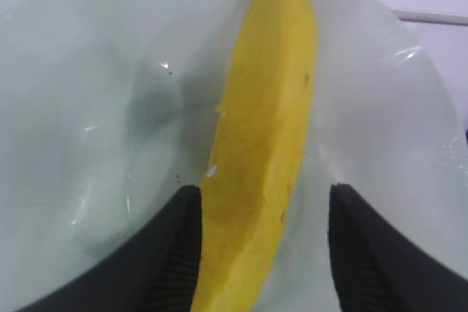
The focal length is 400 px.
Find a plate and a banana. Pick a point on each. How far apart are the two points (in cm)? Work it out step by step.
Plate: at (115, 58), depth: about 16.6 cm
Banana: at (255, 157), depth: about 15.6 cm
Gap in the image plane: about 7.1 cm
Depth gap = 16.6 - 15.6 = 1.0 cm
Total distance = sqrt(gap in the image plane^2 + depth gap^2) = sqrt(7.1^2 + 1.0^2) = 7.2 cm
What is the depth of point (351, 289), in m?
0.097
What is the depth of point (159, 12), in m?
0.170
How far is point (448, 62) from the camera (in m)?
0.257
